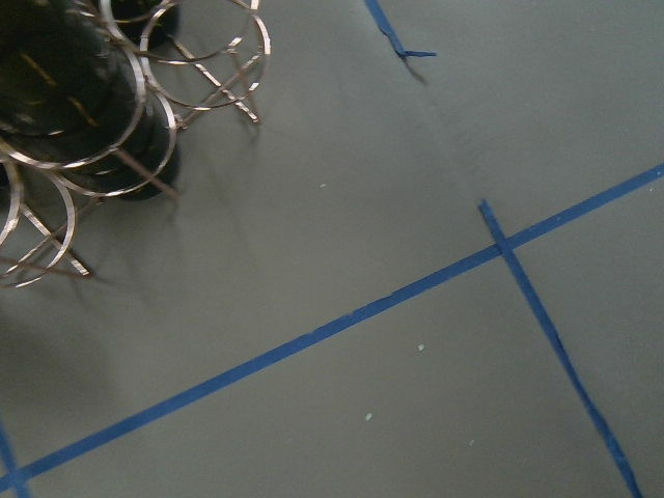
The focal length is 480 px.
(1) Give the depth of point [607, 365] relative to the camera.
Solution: About 14.2 inches.
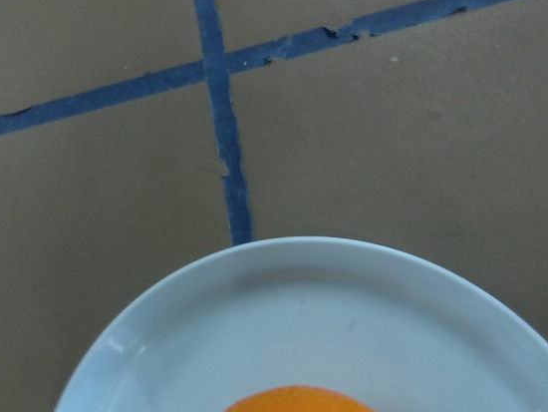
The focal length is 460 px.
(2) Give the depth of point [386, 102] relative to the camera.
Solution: About 7.0 inches.
